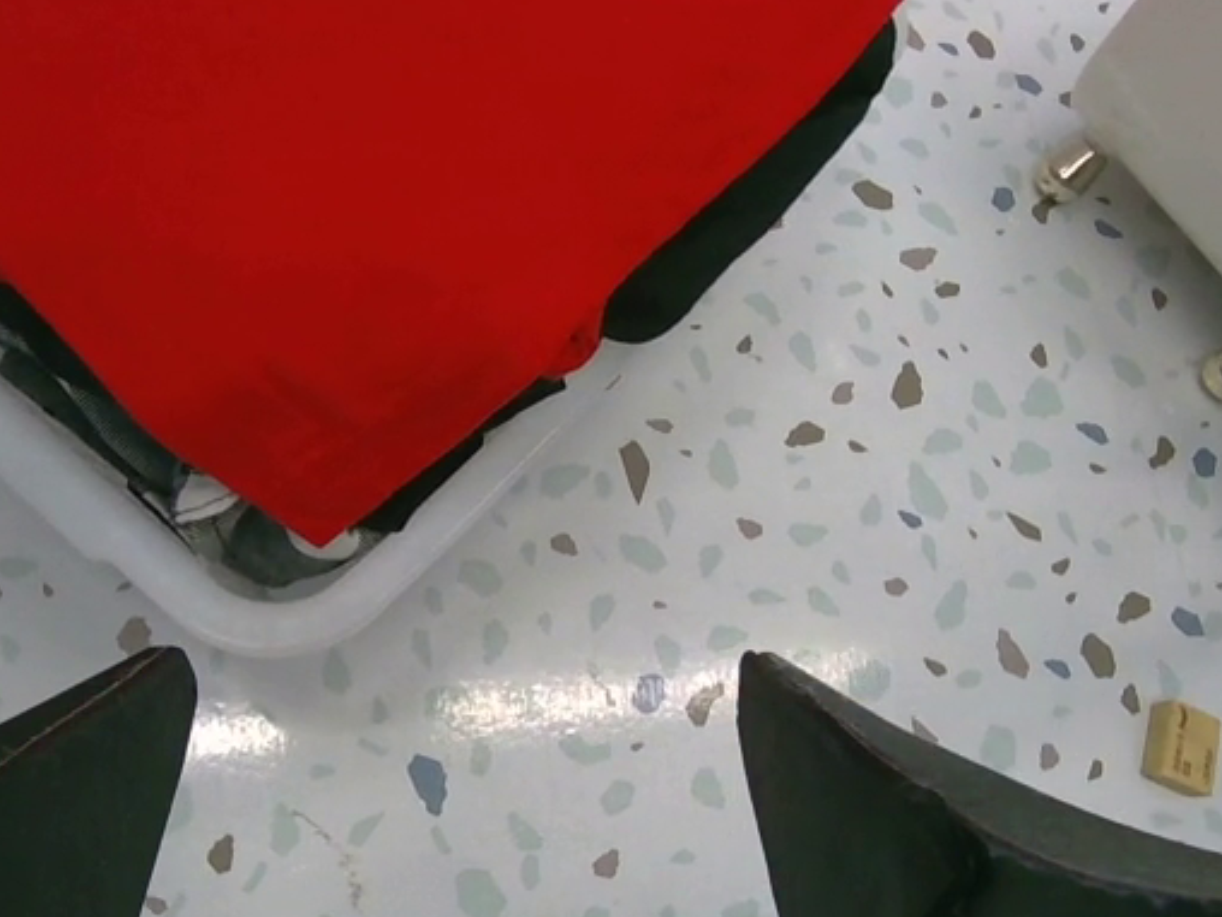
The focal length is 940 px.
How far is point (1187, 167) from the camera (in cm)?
39.3
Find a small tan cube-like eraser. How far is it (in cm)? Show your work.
Location: (1184, 735)
Edge pixels: (1175, 791), (1188, 705)
Apparent span = √((1188 - 1175)² + (791 - 705)²) = 87 px
Real span ≈ 3.5 cm
Depth = focal length · real span / apparent span = 940 · 3.5 / 87 = 37.8 cm
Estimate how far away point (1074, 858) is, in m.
0.070
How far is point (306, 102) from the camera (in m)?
0.226
